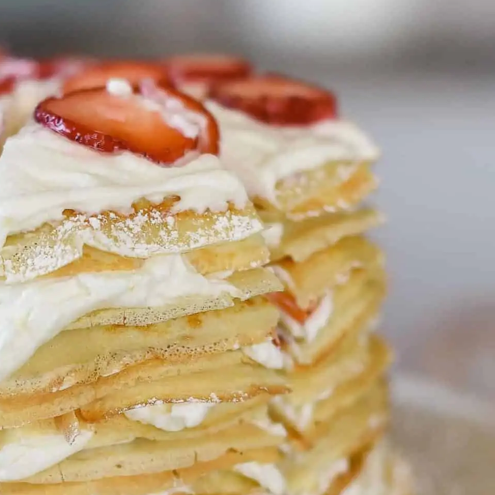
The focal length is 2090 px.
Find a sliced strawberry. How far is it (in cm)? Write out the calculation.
Location: (132, 121)
Endpoints: (34, 111), (217, 133)
Apparent size = sqrt((217 - 34)**2 + (133 - 111)**2) = 184 px
Real size ~ 4.1 cm
Distance from the camera = focal length * real size / apparent size = 2090 * 4.1 / 184 = 46.6 cm
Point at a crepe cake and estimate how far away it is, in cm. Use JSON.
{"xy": [81, 300], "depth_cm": 43.2}
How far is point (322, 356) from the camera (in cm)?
47.8
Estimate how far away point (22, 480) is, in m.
0.445
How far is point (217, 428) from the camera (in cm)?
45.6
